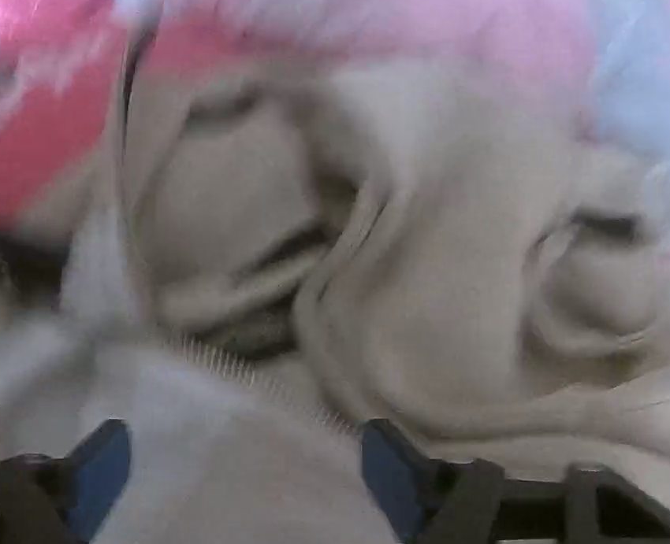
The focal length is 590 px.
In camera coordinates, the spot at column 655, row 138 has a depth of 38.9 cm.
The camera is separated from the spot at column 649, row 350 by 25.3 cm.
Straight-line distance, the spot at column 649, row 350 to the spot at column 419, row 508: 21.2 cm.
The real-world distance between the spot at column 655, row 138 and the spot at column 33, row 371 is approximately 42.8 cm.
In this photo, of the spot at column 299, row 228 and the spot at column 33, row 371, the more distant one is the spot at column 299, row 228.
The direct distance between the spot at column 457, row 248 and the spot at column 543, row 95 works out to 22.0 cm.
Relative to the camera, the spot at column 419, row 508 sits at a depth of 9.1 cm.
